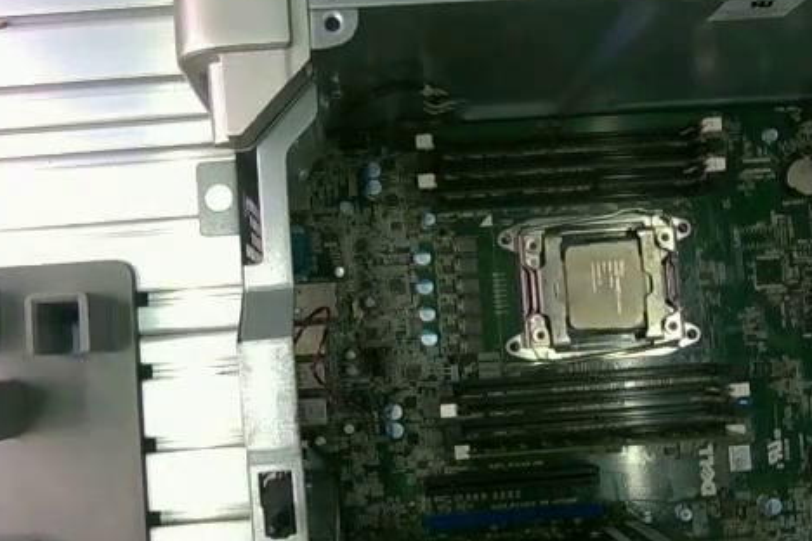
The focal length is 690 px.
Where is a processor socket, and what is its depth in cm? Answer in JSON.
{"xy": [597, 276], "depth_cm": 35.3}
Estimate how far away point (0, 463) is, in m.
0.362
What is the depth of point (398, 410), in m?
0.347
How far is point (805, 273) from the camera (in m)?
0.362
